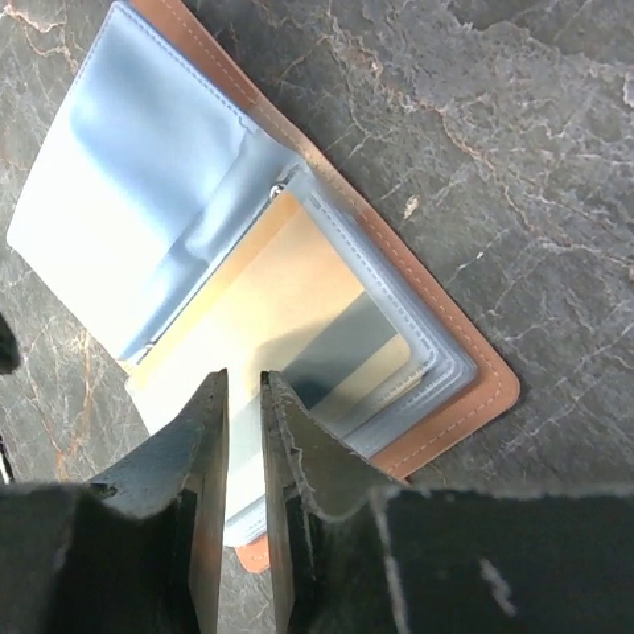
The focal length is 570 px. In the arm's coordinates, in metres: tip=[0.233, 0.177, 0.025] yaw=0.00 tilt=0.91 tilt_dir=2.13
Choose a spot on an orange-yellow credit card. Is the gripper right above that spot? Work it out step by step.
Orange-yellow credit card: pixel (288, 304)
Where the gripper would land: (288, 366)
Gap right in the picture ≈ 0.007 m
Gap up in the picture ≈ 0.020 m
Picture right, in the arm's axes = (cos(yaw), sin(yaw)) = (cos(0.00), sin(0.00)) = (1.000, 0.000)
Picture up, in the arm's axes = (-sin(yaw), cos(yaw)) = (0.000, 1.000)
Move = gap right × picture right + gap up × picture up = 0.007 × (1.000, 0.000) + 0.020 × (0.000, 1.000) = (0.007, 0.020) m
Goal = tip + move = (0.233, 0.177) + (0.007, 0.020) = (0.240, 0.197) m
Length of the move = √(0.007² + 0.020²) = 0.021 m
Lined up (within 0.02 m)? 0.021 ≥ 0.02, so no
